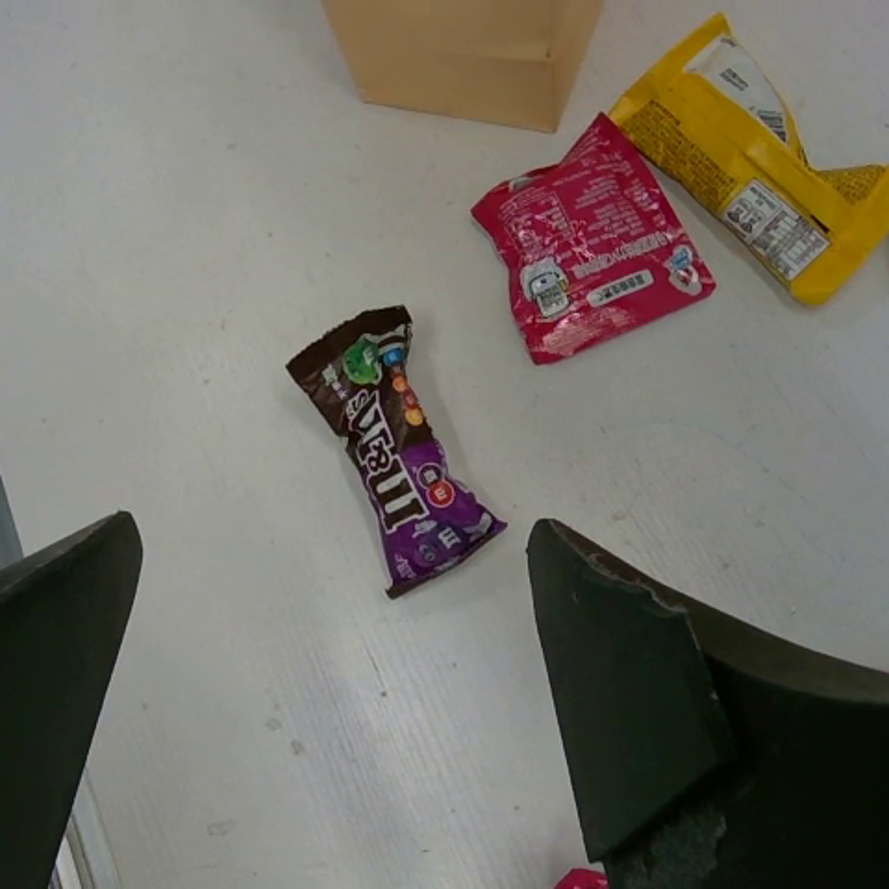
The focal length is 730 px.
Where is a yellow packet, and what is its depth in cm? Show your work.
Location: (706, 115)
Edges: (664, 58), (870, 253)
Apparent span = √((870 − 664)² + (253 − 58)²) = 284 px
Actual span ≈ 13.0 cm
Depth = focal length × actual span / apparent span = 730 × 13.0 / 284 = 33.4 cm
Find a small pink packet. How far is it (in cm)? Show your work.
Location: (599, 254)
Edges: (555, 164), (627, 331)
Apparent span = √((627 − 555)² + (331 − 164)²) = 182 px
Actual span ≈ 9.0 cm
Depth = focal length × actual span / apparent span = 730 × 9.0 / 182 = 36.1 cm
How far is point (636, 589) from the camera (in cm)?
10.3
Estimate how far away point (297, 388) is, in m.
0.375
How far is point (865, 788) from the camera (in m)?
0.054
